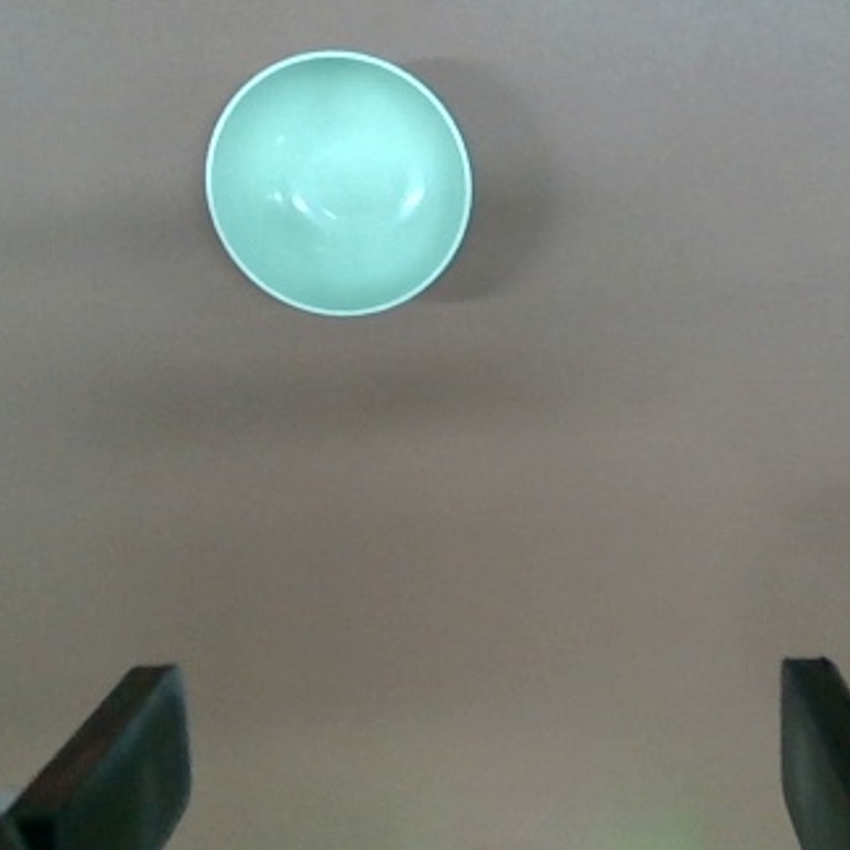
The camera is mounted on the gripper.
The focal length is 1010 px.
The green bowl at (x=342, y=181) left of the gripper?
Yes

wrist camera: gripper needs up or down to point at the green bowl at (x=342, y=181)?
Up

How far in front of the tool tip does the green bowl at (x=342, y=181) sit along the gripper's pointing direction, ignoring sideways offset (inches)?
15.6 inches

